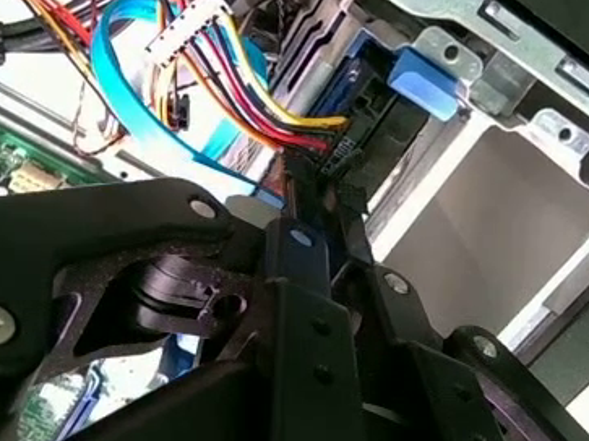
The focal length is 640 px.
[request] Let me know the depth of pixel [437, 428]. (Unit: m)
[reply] 0.085 metres
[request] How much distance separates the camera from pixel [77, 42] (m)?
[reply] 0.221 metres
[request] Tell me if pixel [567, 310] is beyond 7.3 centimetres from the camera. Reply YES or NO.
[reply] YES
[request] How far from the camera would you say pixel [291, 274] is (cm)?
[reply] 10.8 centimetres
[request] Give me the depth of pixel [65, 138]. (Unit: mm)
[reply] 311 millimetres
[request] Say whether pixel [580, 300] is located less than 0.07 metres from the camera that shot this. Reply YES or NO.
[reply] NO
